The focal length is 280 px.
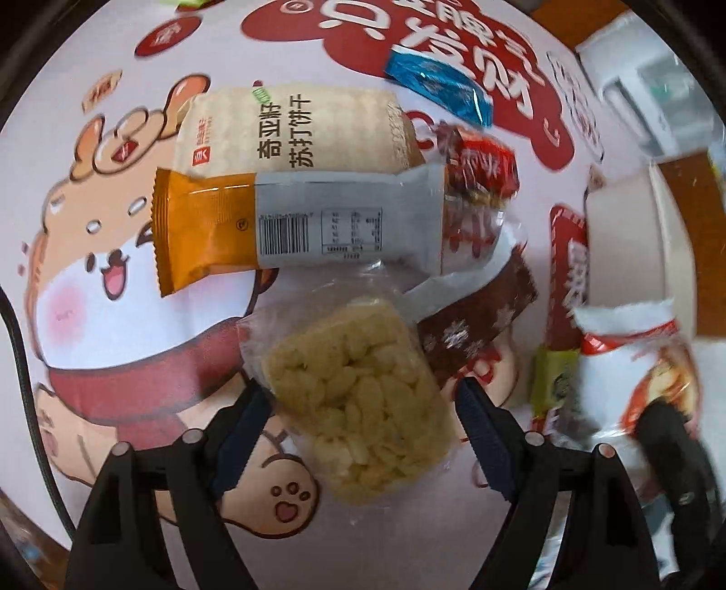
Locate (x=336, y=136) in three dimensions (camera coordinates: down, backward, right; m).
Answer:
(-0.081, -0.114, -0.011)

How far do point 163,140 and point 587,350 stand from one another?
20.5cm

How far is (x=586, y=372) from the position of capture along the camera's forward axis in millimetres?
63

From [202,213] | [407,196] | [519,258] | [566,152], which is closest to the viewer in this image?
[202,213]

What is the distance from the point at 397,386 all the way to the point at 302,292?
0.06 meters

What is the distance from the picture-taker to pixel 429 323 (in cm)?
13.3

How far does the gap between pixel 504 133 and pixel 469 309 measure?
14.6cm

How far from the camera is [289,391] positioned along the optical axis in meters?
0.10

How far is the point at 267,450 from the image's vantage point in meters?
0.12

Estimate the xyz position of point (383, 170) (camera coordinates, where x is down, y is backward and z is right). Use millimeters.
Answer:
(-65, -121, 11)

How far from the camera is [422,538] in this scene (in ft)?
0.47

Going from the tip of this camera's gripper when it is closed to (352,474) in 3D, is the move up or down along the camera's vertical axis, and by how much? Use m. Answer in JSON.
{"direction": "down", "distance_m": 0.031}

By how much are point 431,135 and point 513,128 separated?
9.0 cm

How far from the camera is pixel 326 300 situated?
12.4 cm

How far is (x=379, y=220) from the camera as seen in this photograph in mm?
109

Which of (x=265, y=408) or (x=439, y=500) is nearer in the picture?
(x=265, y=408)

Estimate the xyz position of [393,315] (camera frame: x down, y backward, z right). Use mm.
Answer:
(3, -105, 12)

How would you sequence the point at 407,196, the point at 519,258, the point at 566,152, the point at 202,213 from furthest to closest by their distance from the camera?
the point at 566,152 > the point at 519,258 > the point at 407,196 > the point at 202,213

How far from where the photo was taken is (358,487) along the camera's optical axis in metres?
0.10

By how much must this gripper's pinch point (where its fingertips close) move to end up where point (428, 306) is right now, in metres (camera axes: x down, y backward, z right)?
(-0.036, 0.000, 0.032)

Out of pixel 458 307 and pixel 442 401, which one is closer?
pixel 442 401

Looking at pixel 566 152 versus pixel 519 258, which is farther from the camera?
pixel 566 152

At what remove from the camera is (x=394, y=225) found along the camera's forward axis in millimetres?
112

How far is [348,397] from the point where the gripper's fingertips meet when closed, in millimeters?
33

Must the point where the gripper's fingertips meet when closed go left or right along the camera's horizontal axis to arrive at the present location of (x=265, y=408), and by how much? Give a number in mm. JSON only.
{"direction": "left", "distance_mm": 36}

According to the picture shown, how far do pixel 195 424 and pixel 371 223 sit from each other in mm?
123

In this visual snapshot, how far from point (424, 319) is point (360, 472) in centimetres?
7.6
